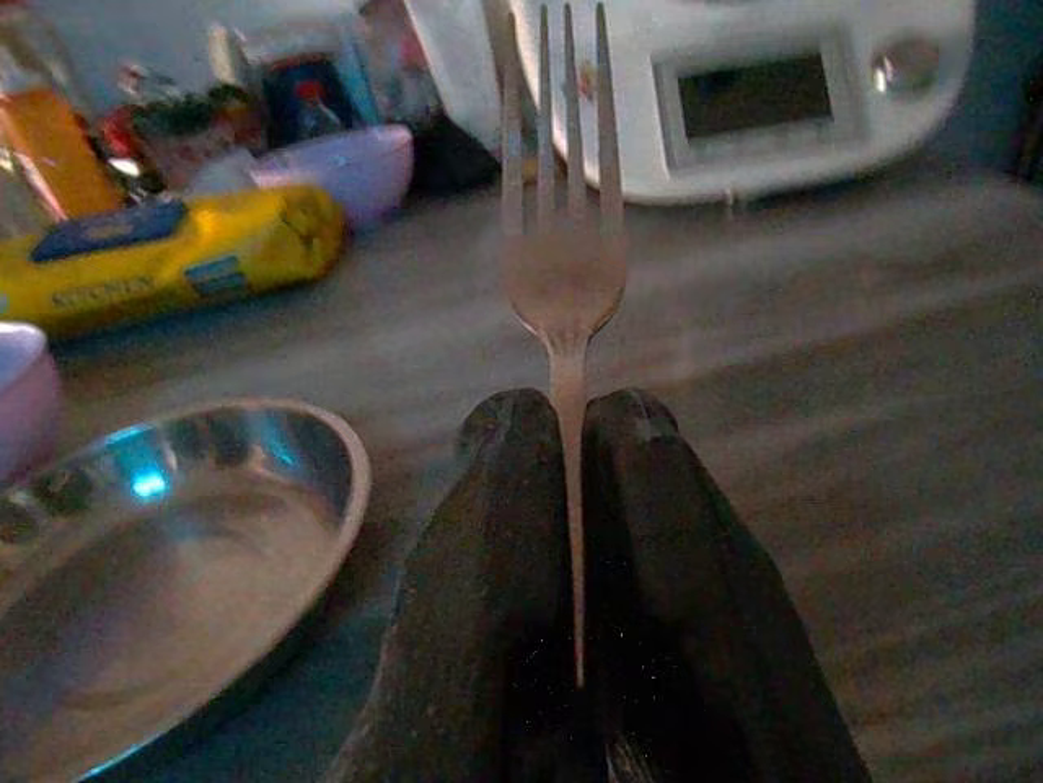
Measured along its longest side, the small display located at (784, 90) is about 9 cm.
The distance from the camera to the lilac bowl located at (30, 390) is 25 cm.
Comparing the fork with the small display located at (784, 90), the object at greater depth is the small display.
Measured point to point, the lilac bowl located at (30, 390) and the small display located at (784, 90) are 42 cm apart.
